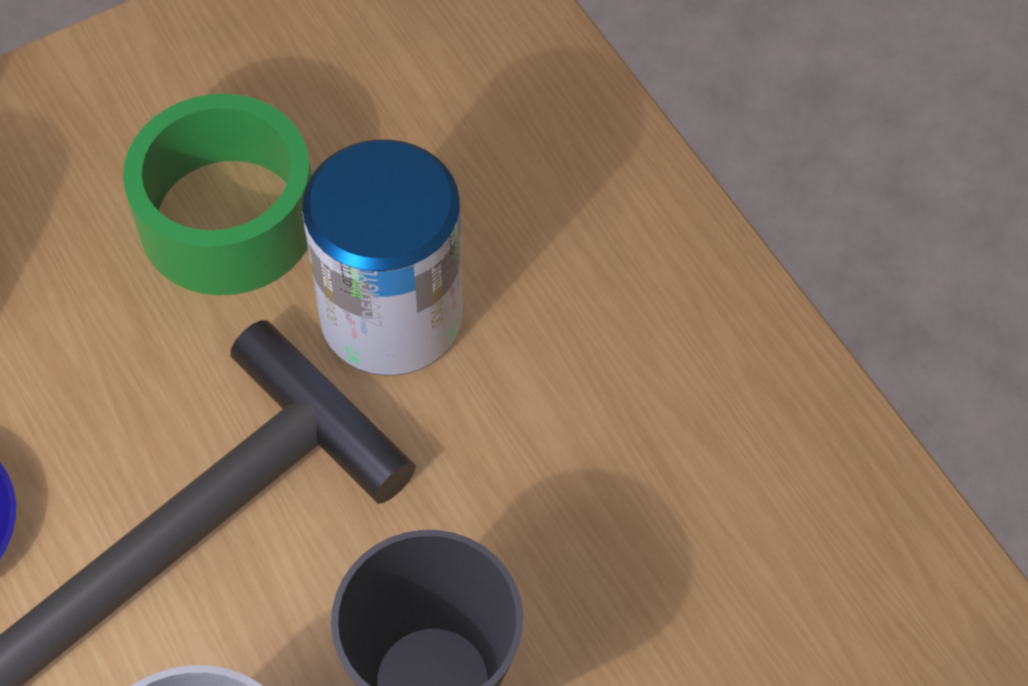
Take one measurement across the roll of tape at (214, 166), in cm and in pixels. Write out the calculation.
True size ≈ 10.6 cm
Edge pixels: (203, 96), (236, 293)
Size in pixels = √((236 − 203)² + (293 − 96)²) = 200 px
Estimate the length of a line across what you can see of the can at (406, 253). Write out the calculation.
True size ≈ 7.1 cm
Edge pixels: (312, 268), (460, 245)
Size in pixels = √((460 − 312)² + (268 − 245)²) = 150 px
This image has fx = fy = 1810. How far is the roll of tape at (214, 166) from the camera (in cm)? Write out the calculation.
Depth = focal length × true size ÷ size in pixels = 1810 × 10.6 ÷ 200 = 95.9 cm
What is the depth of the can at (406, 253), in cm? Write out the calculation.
Depth = focal length × true size ÷ size in pixels = 1810 × 7.1 ÷ 150 = 85.7 cm
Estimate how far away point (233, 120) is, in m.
0.955
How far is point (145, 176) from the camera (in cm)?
93.7
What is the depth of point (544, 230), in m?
0.968
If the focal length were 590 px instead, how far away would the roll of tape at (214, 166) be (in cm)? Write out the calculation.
Depth = focal length × true size ÷ size in pixels = 590 × 10.6 ÷ 200 = 31.3 cm
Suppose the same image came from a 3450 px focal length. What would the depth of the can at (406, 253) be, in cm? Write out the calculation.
Depth = focal length × true size ÷ size in pixels = 3450 × 7.1 ÷ 150 = 163.3 cm
